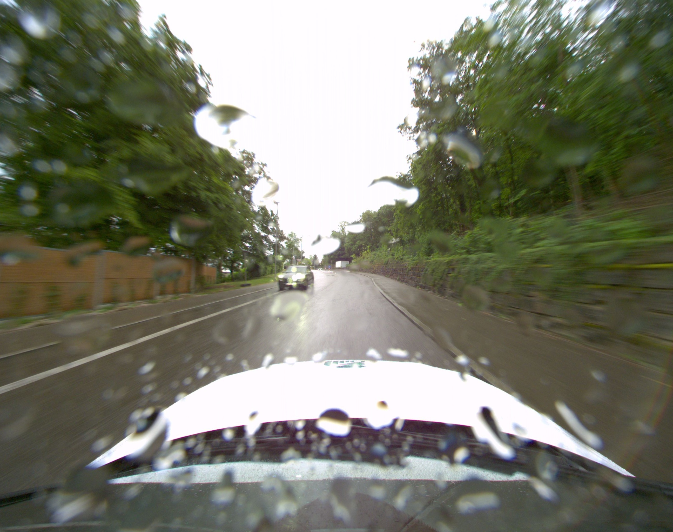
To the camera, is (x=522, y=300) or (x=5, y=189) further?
(x=5, y=189)

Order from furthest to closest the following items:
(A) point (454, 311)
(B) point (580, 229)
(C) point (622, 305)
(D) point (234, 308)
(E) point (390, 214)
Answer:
(E) point (390, 214), (D) point (234, 308), (A) point (454, 311), (B) point (580, 229), (C) point (622, 305)

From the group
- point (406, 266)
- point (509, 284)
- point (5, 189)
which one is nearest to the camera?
point (509, 284)

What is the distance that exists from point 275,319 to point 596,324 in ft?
23.6

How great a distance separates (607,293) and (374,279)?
87.9 feet

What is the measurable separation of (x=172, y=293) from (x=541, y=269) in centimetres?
1390

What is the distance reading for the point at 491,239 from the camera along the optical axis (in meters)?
7.81

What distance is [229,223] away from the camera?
1562 cm

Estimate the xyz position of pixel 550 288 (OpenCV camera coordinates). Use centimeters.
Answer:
(456, 52, 548)

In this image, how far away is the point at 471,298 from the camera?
29.6 ft

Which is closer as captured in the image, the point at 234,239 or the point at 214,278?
the point at 234,239

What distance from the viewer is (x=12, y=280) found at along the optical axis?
610cm

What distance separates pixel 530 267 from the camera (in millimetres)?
6241

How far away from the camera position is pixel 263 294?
14352 millimetres

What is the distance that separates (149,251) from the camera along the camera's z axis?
46.6 ft

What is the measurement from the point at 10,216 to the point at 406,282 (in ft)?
74.1

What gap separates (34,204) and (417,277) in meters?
21.5

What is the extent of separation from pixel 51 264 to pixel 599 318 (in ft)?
41.8

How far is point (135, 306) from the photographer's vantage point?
8.94 meters

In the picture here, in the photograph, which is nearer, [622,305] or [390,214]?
[622,305]

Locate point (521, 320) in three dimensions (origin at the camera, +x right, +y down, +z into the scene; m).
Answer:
(4.48, 1.39, 6.26)

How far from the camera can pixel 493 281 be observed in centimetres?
759

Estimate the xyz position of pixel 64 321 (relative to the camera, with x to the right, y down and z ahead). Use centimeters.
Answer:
(-718, 145, 654)
